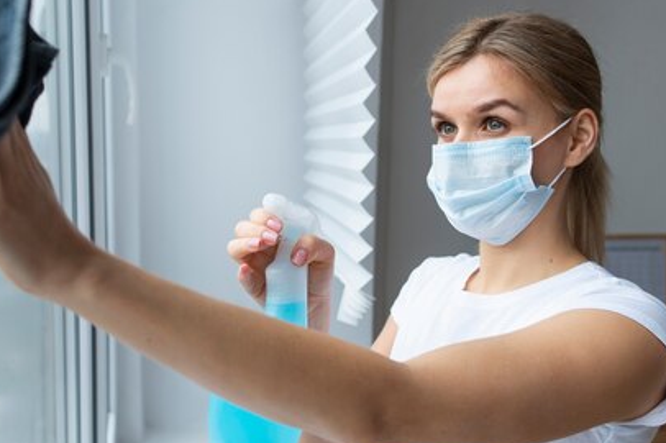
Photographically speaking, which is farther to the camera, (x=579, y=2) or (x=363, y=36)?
(x=579, y=2)

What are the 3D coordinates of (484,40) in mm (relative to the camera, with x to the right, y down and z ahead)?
(192, -230, 1101)

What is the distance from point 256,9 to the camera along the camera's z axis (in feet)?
7.17

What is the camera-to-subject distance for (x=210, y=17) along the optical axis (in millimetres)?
2156

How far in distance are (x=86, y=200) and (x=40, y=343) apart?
0.80ft

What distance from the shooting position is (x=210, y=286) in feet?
7.18

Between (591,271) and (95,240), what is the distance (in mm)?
725

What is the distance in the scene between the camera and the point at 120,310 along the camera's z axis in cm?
48

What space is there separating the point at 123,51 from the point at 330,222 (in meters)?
0.65

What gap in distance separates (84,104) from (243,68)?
0.96 metres

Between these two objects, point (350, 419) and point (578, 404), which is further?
point (578, 404)

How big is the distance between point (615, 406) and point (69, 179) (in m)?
0.85

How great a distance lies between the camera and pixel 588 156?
1.14 m

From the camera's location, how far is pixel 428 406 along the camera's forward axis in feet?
2.03

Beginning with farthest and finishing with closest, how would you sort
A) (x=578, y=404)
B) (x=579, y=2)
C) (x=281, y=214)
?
(x=579, y=2) → (x=281, y=214) → (x=578, y=404)

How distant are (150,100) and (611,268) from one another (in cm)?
165

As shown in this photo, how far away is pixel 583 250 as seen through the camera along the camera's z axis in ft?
3.81

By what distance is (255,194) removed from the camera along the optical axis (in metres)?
2.21

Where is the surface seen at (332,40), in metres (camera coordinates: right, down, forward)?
(0.00, -0.40, 1.90)

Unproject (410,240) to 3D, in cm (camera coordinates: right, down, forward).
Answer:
(25, 6, 275)

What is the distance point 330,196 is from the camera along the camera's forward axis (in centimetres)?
201

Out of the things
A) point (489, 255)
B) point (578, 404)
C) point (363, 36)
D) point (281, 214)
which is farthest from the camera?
point (363, 36)

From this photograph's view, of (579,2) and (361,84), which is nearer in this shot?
(361,84)
